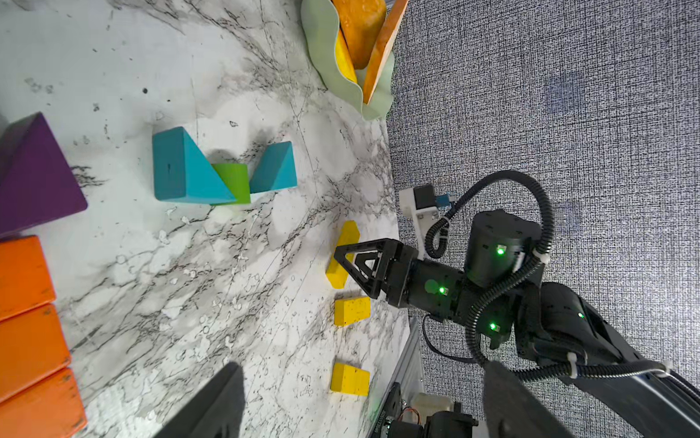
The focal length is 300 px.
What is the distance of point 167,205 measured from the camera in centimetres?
19.8

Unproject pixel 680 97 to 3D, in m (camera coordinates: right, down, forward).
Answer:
(0.555, -0.193, 0.486)

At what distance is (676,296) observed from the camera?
21.00 inches

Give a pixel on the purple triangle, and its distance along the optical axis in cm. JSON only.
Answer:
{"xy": [19, 190], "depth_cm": 11.7}

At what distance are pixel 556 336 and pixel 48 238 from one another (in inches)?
13.78

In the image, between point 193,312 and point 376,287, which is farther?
point 376,287

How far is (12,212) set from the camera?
0.12 metres

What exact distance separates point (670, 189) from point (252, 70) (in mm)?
694

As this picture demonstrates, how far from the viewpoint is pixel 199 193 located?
0.18 meters

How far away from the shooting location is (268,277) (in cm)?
28.5

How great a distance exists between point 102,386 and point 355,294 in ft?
1.06

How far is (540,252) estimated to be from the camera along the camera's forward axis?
25.9 cm

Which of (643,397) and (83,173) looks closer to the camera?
(83,173)

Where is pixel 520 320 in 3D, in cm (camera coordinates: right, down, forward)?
(16.0, 8.8, 28.5)

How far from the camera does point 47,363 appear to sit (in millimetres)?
135

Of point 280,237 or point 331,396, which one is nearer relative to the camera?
point 280,237

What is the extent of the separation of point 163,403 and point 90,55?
19.2 centimetres

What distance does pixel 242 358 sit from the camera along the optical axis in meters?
0.25
